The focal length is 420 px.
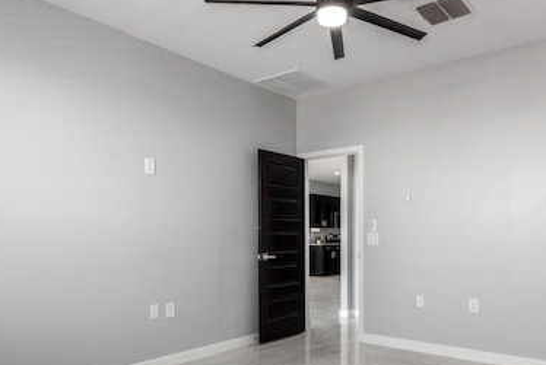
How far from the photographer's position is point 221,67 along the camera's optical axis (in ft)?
14.6

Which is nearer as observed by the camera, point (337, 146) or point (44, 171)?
point (44, 171)

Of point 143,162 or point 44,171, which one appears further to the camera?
point 143,162

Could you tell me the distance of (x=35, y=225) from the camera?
3.13 metres

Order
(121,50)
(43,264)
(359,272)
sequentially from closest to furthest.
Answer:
(43,264), (121,50), (359,272)

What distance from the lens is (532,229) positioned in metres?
3.49

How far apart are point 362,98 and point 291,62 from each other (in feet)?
3.38

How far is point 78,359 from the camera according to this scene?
127 inches

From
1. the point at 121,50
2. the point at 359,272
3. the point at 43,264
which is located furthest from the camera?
the point at 359,272

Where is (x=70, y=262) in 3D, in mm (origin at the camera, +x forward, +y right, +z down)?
(3275, -1505, 613)

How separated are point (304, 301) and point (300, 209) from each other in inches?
44.1

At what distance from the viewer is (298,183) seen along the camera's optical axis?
16.8 feet

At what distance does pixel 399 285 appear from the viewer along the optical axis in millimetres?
4261

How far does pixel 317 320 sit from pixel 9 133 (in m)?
4.17

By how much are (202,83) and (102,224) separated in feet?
5.60

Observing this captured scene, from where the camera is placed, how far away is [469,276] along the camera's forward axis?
378cm

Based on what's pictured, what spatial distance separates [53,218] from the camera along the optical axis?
3.22 meters

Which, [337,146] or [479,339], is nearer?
[479,339]

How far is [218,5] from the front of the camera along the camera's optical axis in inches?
129

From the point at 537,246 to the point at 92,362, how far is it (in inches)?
150

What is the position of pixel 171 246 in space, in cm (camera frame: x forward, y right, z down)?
(393, -92, 60)

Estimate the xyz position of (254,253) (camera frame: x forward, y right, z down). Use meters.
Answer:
(4.73, -0.19, 0.81)

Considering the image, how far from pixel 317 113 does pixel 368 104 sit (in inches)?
27.6
